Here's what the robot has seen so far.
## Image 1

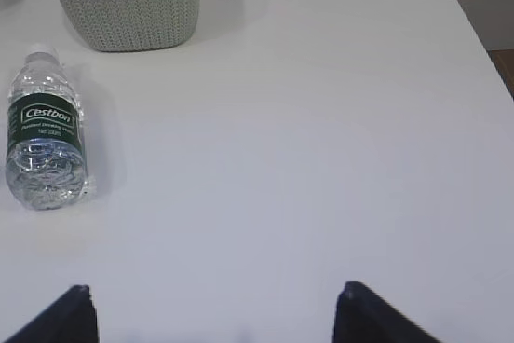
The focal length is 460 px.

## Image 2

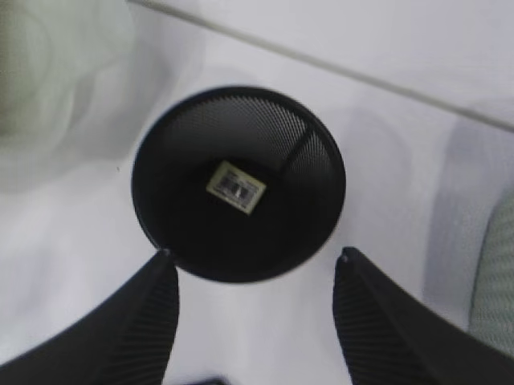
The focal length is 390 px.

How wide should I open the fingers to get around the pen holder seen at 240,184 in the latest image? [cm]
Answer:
About 8.1 cm.
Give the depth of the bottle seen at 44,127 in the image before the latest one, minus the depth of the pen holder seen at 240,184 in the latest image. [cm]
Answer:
12.4 cm.
